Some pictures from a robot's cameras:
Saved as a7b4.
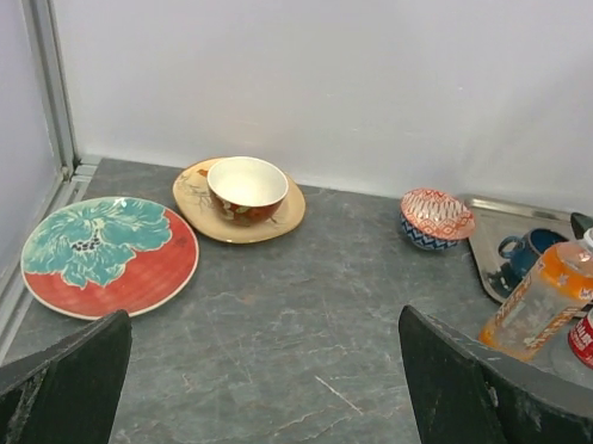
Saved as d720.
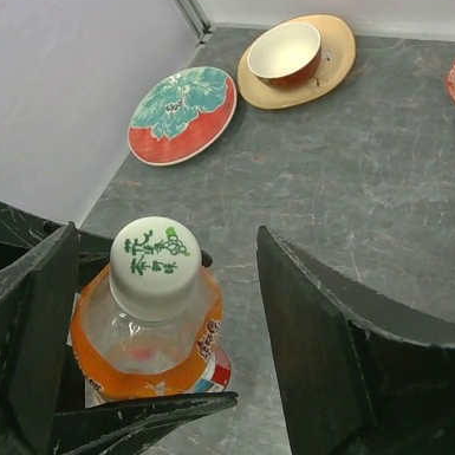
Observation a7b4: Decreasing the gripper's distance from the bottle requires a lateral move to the right.
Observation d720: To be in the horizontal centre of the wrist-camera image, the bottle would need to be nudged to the right.
